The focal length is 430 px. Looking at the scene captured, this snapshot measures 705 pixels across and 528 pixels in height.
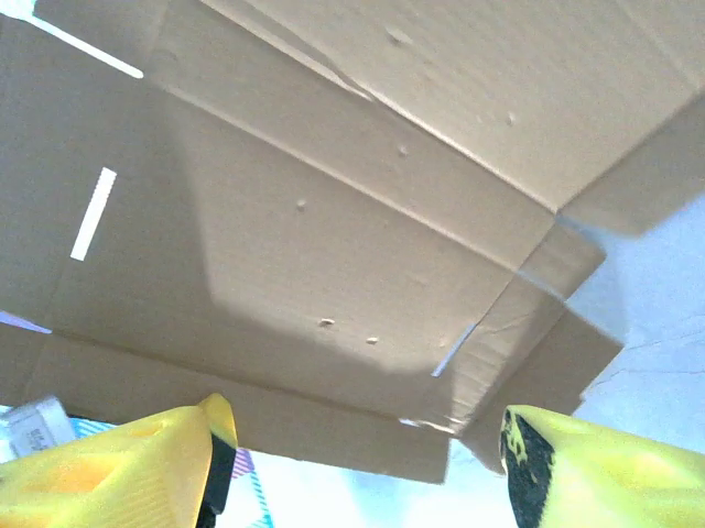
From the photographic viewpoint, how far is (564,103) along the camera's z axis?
0.25m

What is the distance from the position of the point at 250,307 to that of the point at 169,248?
6.3cm

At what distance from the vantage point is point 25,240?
0.23 meters

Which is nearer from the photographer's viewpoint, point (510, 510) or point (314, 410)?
point (314, 410)

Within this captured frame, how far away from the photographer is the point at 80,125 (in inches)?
8.46

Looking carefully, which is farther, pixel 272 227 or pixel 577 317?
pixel 577 317

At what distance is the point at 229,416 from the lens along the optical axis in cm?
28.0

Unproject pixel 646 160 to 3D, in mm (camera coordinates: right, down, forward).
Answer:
(194, -69, 278)

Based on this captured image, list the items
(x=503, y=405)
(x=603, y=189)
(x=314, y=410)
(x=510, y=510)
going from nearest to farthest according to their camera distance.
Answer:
1. (x=603, y=189)
2. (x=314, y=410)
3. (x=503, y=405)
4. (x=510, y=510)

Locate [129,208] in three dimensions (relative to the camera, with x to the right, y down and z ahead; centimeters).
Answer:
(-12.1, -3.2, 23.9)

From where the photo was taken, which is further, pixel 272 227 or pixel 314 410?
pixel 314 410

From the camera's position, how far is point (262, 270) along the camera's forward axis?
27.2 cm

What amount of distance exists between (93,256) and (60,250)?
17 mm

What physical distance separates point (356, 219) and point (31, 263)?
7.34 inches

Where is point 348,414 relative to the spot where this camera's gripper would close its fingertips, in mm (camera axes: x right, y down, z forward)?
(0, 82, 246)

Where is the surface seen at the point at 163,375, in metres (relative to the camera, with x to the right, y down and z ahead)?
(-0.119, 0.072, 0.280)

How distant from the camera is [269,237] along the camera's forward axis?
0.26 m

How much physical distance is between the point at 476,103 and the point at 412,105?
0.04 meters

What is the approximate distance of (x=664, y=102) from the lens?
0.863 ft

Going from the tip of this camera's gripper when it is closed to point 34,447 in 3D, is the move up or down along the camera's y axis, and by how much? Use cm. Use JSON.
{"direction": "down", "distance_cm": 5.3}

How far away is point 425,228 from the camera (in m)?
0.28

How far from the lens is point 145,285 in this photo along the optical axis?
25.9 cm

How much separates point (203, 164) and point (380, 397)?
0.720 ft

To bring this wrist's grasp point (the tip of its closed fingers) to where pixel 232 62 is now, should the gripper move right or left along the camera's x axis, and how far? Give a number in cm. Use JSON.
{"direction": "left", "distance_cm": 5.8}

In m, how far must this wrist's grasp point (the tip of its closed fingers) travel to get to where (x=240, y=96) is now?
0.19

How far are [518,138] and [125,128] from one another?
0.22 meters

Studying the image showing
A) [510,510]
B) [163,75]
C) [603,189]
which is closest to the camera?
[163,75]
